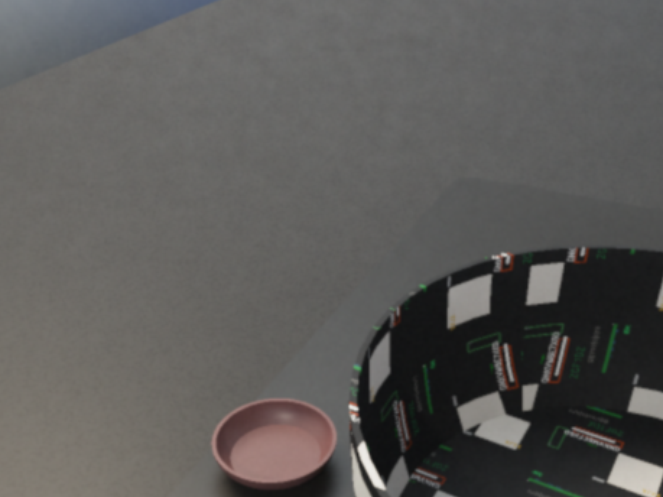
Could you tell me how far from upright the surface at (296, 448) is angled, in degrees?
90 degrees
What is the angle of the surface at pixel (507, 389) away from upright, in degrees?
16 degrees
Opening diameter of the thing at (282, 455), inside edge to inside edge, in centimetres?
4.7 cm
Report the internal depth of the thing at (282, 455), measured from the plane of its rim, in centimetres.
0.9 cm
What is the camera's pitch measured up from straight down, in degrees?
62 degrees
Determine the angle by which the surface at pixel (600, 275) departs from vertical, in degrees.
2 degrees
